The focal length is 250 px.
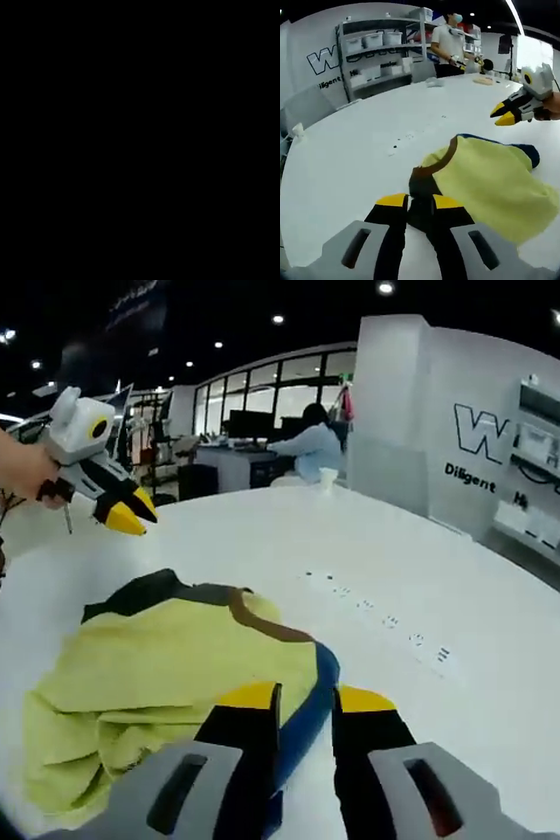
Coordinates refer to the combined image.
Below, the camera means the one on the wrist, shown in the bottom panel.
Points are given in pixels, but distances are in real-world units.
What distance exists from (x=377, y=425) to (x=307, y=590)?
2.35 meters

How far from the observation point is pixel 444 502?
196.3 centimetres

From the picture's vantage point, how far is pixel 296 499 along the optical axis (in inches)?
29.40

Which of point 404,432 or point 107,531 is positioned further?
point 404,432

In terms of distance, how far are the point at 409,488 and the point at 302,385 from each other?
3.40 meters

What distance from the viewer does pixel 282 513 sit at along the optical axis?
621 mm

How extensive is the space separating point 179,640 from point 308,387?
13.716 feet

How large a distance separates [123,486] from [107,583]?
0.17 metres

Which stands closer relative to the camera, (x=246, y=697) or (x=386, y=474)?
(x=246, y=697)

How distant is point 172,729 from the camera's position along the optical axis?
136mm

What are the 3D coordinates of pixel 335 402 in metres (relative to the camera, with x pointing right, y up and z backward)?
(0.537, 1.634, -2.123)

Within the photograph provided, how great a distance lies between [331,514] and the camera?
2.127 ft

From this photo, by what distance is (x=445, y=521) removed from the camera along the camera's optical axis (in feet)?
6.53

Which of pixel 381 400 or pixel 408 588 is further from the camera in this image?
pixel 381 400

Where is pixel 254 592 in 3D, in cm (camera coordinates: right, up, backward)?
(-3.5, -4.4, -33.3)

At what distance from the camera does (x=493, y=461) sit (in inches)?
57.18

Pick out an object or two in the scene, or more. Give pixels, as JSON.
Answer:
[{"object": "garment", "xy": [146, 675]}]

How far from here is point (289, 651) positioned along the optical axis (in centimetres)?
21.4
